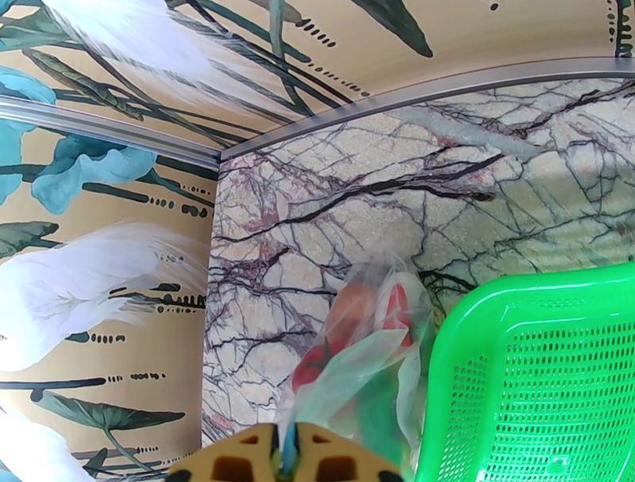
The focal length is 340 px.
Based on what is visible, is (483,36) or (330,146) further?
(330,146)

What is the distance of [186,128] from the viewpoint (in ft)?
1.761

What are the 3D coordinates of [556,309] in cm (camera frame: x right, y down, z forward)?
(22.3, 5.5, 21.2)

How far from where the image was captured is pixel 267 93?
0.419 metres

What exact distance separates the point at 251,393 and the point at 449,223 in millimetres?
438

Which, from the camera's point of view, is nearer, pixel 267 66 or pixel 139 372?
pixel 267 66

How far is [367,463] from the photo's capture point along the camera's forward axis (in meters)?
0.067

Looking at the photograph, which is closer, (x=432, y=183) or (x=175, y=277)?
(x=432, y=183)

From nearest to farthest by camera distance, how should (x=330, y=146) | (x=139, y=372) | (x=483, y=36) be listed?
(x=483, y=36) < (x=330, y=146) < (x=139, y=372)

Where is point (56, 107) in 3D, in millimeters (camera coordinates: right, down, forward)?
(-411, -237, 414)

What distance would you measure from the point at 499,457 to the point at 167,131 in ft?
2.261

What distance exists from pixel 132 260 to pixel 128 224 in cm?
6.7

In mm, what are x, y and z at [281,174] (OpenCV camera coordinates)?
(-24, -108, 503)

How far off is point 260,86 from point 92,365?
1.822ft

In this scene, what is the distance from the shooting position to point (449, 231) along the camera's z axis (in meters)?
0.314

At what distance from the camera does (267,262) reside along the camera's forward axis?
0.523 m

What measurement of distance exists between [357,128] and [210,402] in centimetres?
60.8

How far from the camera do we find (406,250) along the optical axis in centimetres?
35.1

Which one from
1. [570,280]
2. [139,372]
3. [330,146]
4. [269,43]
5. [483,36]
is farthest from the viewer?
[139,372]

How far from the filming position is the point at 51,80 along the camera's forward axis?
1.136ft

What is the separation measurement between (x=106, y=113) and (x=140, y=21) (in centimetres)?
24.7

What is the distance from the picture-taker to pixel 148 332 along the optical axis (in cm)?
58.1

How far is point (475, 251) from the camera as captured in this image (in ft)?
0.961
